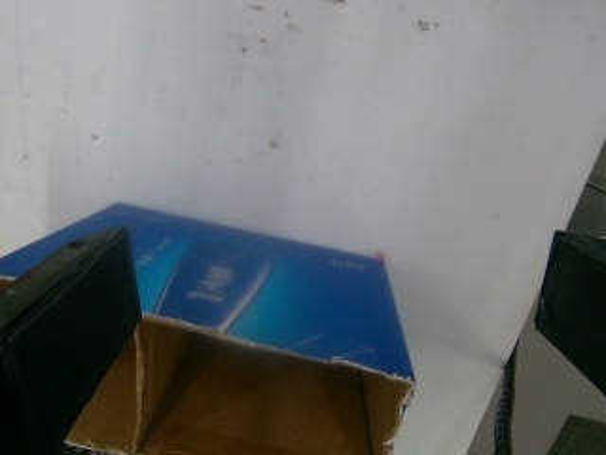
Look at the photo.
Question: Could you estimate how far point (436,277) is from the camera? No need to be exact.
Answer: Around 37 cm.

Question: please estimate depth for point (328,55)
No need to be exact.
Answer: Around 32 cm.

Question: Distance between point (328,55) and point (298,105) please
No need to be exact.
Answer: Around 4 cm.

Question: Estimate how far from the lens point (169,372) is. No need to be exact.
Answer: Around 29 cm.

Question: Depth reading at point (260,101)? No need to be exact.
Answer: Around 33 cm.

